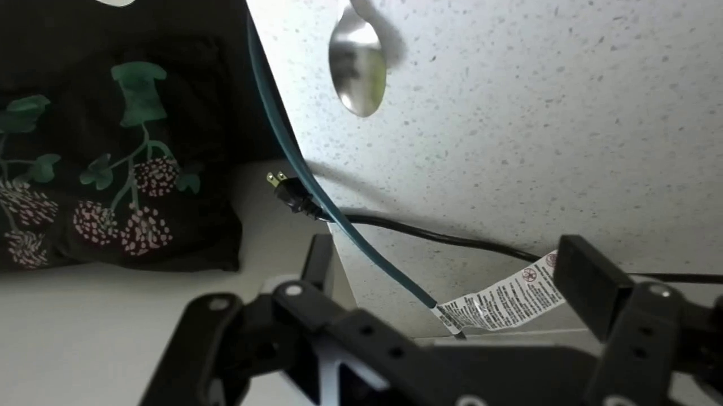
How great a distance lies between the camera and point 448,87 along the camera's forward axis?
0.838ft

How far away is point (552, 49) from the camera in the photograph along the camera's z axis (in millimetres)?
236

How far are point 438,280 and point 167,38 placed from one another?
530 millimetres

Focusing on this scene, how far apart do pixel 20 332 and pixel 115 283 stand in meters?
0.130

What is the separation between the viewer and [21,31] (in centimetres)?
63.0

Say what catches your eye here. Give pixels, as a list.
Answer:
- blue-green cord (362,242)
- white tag (508,301)

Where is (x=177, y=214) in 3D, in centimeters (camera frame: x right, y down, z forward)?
(-26.0, 1.4, 57.5)

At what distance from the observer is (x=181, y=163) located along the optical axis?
1.926 ft

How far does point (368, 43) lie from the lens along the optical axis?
229 millimetres

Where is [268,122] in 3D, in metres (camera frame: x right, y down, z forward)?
(-0.163, -0.140, 0.701)

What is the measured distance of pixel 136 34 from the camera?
61.8cm

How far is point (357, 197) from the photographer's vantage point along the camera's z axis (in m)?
0.323

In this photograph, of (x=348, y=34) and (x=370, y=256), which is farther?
(x=370, y=256)

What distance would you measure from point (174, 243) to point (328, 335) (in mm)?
556

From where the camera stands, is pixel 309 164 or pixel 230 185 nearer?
pixel 309 164

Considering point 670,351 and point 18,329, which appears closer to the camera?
point 670,351

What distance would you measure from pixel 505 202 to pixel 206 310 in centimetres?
26.2

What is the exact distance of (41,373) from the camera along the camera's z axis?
537 millimetres
